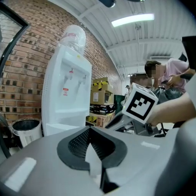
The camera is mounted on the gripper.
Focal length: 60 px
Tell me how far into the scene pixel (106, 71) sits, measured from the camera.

1.96 m

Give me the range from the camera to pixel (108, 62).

2.19 m

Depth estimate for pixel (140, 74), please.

0.96 m

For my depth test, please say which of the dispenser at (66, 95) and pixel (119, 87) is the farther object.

Pixel (119, 87)

